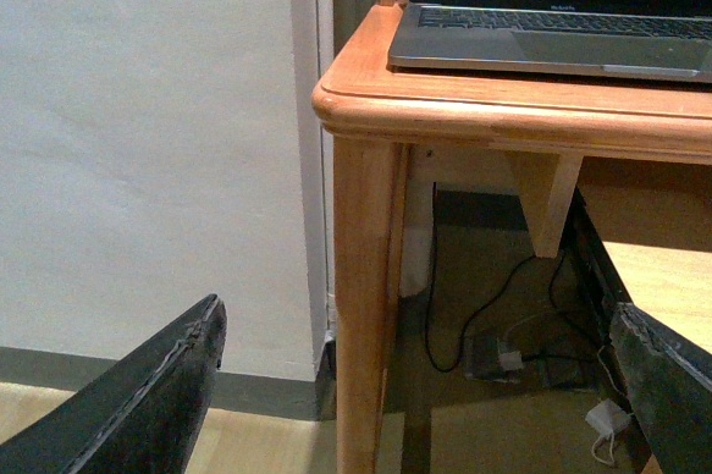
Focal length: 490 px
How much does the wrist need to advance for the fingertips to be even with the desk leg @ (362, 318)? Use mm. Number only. 209
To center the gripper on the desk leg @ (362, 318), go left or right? left
